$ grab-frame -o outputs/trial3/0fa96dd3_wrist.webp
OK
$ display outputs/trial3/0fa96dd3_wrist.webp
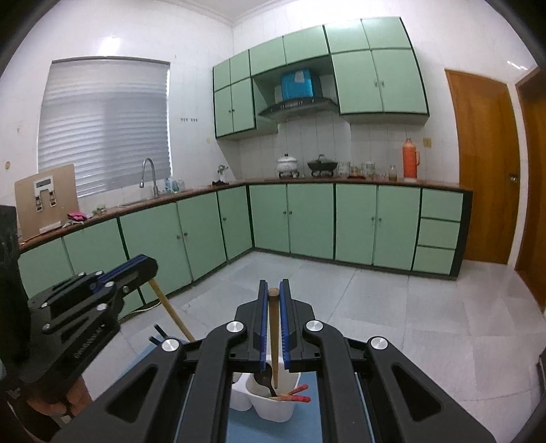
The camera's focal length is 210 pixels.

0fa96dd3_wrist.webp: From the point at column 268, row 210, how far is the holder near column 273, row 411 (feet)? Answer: 6
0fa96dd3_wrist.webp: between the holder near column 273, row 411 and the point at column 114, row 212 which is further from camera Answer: point at column 114, row 212
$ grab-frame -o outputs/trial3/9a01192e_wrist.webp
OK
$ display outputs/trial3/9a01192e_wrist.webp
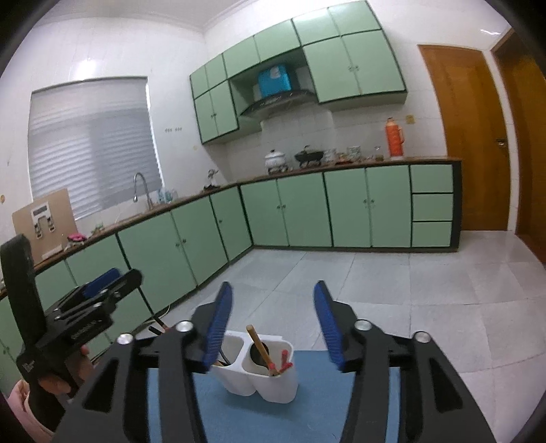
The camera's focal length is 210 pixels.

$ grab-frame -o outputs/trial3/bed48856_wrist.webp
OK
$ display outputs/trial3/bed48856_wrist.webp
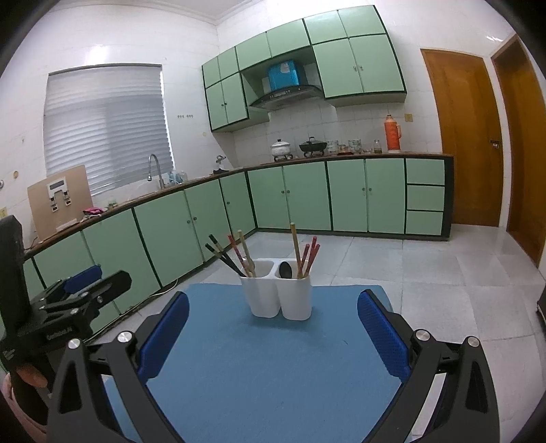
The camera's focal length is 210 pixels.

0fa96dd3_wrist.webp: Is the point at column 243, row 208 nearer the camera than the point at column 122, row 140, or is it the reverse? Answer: point at column 122, row 140
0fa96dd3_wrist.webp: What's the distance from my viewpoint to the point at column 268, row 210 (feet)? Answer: 7
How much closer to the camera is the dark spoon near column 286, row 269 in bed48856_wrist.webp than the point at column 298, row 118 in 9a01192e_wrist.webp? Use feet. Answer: 6
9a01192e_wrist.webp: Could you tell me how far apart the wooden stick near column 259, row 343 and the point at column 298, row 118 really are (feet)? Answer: 8
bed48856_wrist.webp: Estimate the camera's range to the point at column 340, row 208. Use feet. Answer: 6
